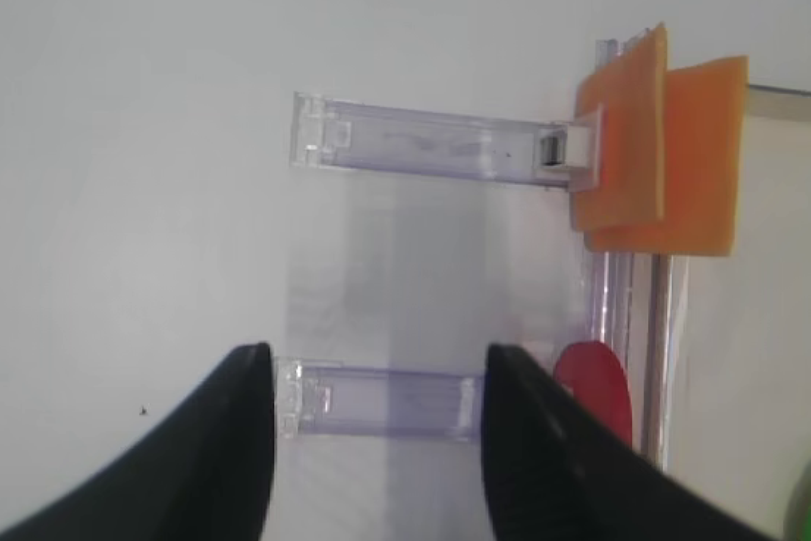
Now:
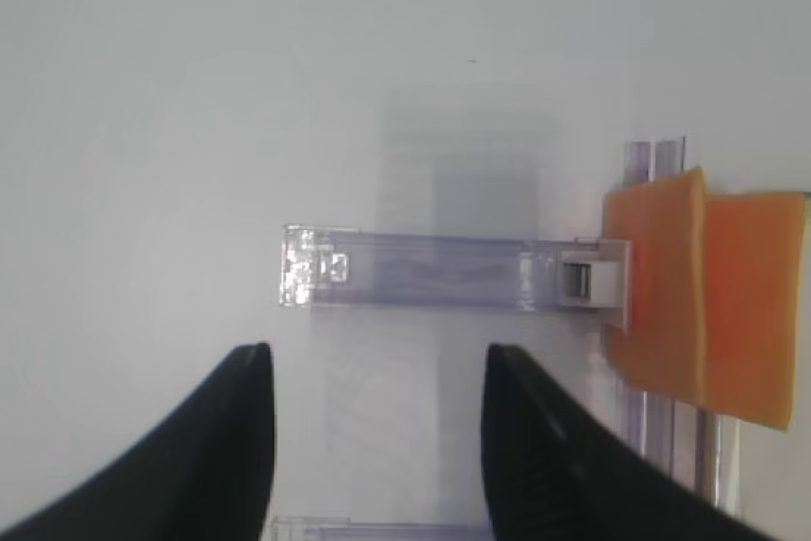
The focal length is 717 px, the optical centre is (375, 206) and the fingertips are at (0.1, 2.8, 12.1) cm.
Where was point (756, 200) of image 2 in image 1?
[707, 67]
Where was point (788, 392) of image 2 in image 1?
[730, 226]
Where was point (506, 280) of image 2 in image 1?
[494, 155]
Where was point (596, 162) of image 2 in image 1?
[571, 55]
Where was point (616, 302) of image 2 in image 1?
[588, 162]
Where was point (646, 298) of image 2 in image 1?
[613, 158]
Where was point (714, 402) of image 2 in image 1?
[668, 245]
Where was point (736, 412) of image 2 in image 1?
[686, 250]
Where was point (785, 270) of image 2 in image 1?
[730, 122]
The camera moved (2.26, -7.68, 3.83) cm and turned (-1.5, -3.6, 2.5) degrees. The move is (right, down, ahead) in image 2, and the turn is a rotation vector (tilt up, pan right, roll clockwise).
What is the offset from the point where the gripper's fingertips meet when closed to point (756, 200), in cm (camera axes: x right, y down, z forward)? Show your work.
Match in image 1: (707, 67)
Lens distortion: small
Without the rotation = (707, 67) rotated by (1.5, 3.6, -2.5) degrees = (758, 27)
Shift in y = 27 - 200 = -173 px
Pixels from centre = 27 - 206 = -179 px
Depth = (focal length × move down - pixels from centre × move ahead) / shift = (717 × (-7.68) - (-179) × 3.83) / (-173) = (-5506.56 - (-685.57)) / (-173) = -4820.99 / (-173) = 27.9 cm
Right of the camera ≈ 14.6 cm
Down from the camera ≈ -0.2 cm
From the fingertips = (right, down, depth) - fingertips = (14.6, -0.2, 27.9) - (0.1, 2.8, 12.1) = (14.5, -3.0, 15.8) cm
Between the fingers? no
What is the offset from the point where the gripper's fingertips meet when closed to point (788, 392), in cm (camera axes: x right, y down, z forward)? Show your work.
Match in image 1: (730, 226)
Lens distortion: small
Without the rotation = (730, 226) rotated by (1.5, 3.6, -2.5) degrees = (788, 191)
Shift in y = 191 - 392 = -201 px
Pixels from centre = 191 - 206 = -15 px
Depth = (focal length × move down - pixels from centre × move ahead) / shift = (717 × (-7.68) - (-15) × 3.83) / (-201) = (-5506.56 - (-57.45)) / (-201) = -5449.11 / (-201) = 27.1 cm
Right of the camera ≈ 15.4 cm
Down from the camera ≈ 6.9 cm
From the fingertips = (right, down, depth) - fingertips = (15.4, 6.9, 27.1) - (0.1, 2.8, 12.1) = (15.3, 4.1, 15.0) cm
Between the fingers? no
